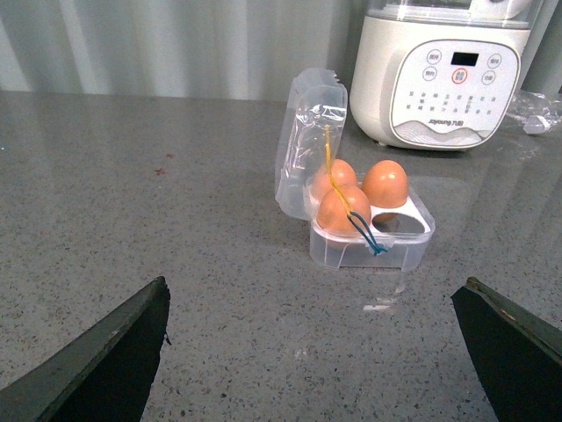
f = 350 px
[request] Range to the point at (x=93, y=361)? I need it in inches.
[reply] I'd say 2.6 inches.
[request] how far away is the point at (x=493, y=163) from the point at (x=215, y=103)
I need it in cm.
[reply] About 49.5 centimeters apart.
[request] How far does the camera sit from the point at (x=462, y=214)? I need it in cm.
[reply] It's 36.9 centimeters away.
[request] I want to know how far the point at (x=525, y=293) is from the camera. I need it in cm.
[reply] It's 27.0 centimeters away.
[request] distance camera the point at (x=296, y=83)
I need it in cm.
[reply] Estimated at 24.2 centimeters.
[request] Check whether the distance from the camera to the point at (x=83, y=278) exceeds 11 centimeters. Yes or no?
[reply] yes
